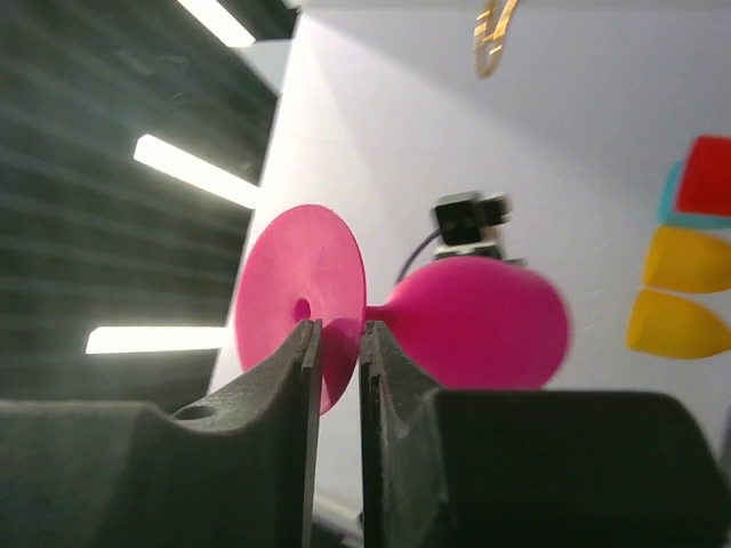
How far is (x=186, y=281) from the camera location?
273.2 centimetres

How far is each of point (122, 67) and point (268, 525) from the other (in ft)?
8.71

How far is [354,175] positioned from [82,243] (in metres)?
1.79

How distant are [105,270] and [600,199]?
227.4 centimetres

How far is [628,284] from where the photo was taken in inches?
28.90

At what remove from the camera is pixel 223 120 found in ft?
9.23

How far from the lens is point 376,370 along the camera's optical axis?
0.10 metres

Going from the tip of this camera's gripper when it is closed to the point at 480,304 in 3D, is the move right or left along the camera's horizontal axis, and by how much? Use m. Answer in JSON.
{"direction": "right", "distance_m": 0.054}

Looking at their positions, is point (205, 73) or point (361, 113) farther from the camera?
point (205, 73)

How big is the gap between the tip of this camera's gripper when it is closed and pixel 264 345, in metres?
0.03

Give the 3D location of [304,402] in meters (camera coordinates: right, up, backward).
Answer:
(-0.012, -0.024, -0.089)

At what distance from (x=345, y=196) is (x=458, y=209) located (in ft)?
1.87

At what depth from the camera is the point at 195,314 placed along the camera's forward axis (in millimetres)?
2832

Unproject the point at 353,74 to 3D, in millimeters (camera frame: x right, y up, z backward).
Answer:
(-27, 433, -951)

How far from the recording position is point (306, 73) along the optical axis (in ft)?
3.27

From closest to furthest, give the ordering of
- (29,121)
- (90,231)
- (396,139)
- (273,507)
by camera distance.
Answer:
1. (273,507)
2. (396,139)
3. (29,121)
4. (90,231)

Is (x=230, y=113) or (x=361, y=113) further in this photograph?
(x=230, y=113)

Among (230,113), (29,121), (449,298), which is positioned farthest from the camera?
(230,113)

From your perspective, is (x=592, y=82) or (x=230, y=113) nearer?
(x=592, y=82)

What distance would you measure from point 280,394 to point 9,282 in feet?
7.61

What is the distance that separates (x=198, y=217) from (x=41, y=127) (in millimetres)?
957

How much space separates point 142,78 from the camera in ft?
7.50

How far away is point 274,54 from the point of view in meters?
1.21

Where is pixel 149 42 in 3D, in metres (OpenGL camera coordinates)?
(-1.119, 1.213, -2.289)

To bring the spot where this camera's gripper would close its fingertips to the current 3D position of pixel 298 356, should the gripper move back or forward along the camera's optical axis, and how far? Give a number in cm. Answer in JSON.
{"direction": "back", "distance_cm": 4.4}

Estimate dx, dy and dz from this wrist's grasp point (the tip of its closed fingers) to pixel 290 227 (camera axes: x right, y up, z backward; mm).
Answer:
(-19, 35, -14)

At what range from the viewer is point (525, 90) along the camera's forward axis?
81.9cm
